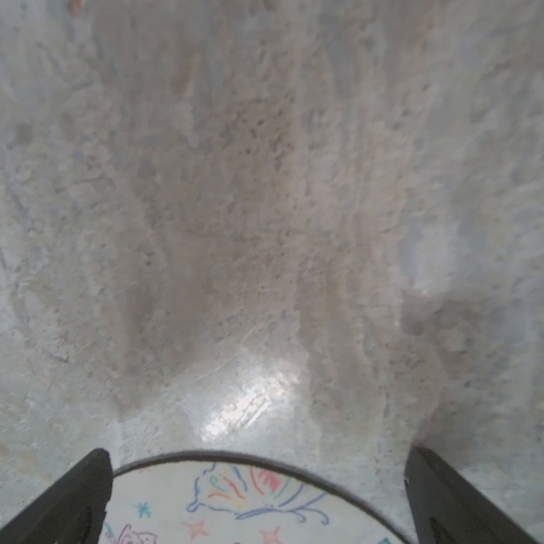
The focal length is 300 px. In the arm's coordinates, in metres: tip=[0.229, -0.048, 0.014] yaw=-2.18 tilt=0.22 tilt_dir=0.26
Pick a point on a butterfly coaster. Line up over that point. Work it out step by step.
Butterfly coaster: at (250, 503)
Where the gripper would land: (266, 437)
Gap right in the image ≈ -0.005 m
Gap up in the image ≈ -0.031 m
Image right, in the arm's axes = (cos(yaw), sin(yaw)) = (cos(-2.18), sin(-2.18)) = (-0.572, -0.820)
Image up, in the arm's axes = (-sin(yaw), cos(yaw)) = (0.820, -0.572)
Move = gap right × image right + gap up × image up = -0.005 × (-0.572, -0.820) + (-0.031) × (0.820, -0.572) = (-0.023, 0.022) m
Goal = tip + move = (0.229, -0.048) + (-0.023, 0.022) = (0.206, -0.026) m
Distance to move = √((-0.023)² + 0.022²) = 0.032 m
Lined up already (within 0.02 m)? 0.032 ≥ 0.02, so no
